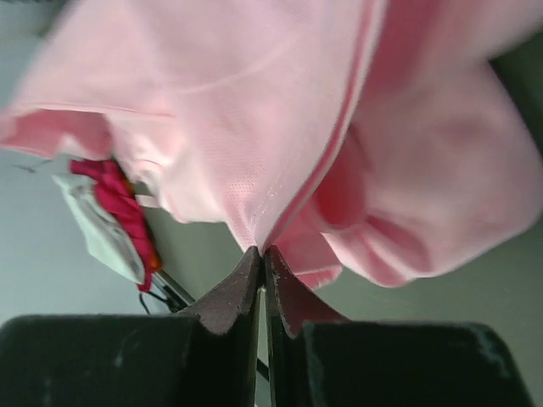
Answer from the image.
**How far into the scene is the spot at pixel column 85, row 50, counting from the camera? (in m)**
0.258 m.

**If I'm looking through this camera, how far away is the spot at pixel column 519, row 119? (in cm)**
10.9 cm.

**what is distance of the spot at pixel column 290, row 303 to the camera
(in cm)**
8.3 cm.

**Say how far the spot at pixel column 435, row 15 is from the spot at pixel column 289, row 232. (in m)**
0.102 m.

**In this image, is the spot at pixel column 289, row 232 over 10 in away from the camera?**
No.

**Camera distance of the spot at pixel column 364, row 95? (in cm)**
13.9 cm.

